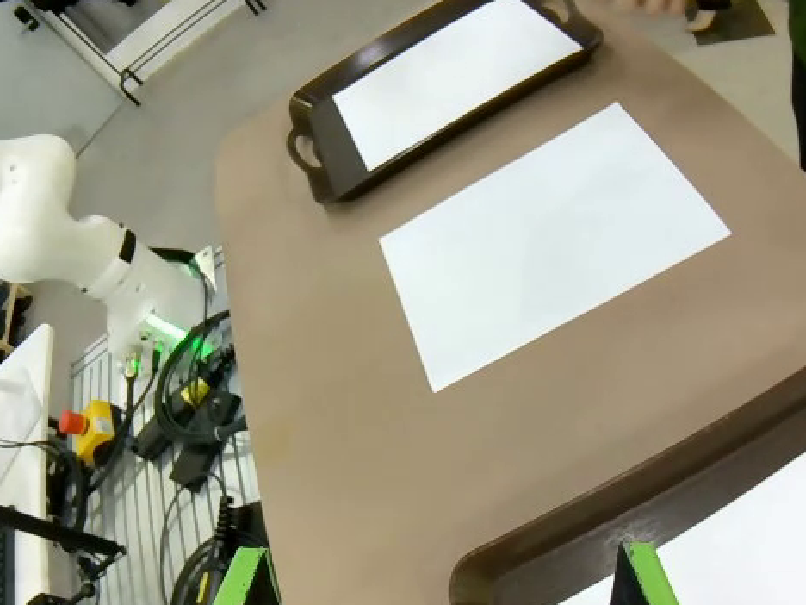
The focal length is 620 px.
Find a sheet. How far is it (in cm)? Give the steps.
Location: (593, 214)
Opposite edges: (407, 315), (674, 168)
Size in the image = √((674 − 407)² + (315 − 168)²) = 305 px
Physical size ≈ 29.4 cm
Depth = focal length × physical size / size in the image = 620 × 29.4 / 305 = 59.8 cm
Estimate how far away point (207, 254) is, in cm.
104.4
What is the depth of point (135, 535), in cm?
83.8
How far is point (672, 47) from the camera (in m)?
1.822
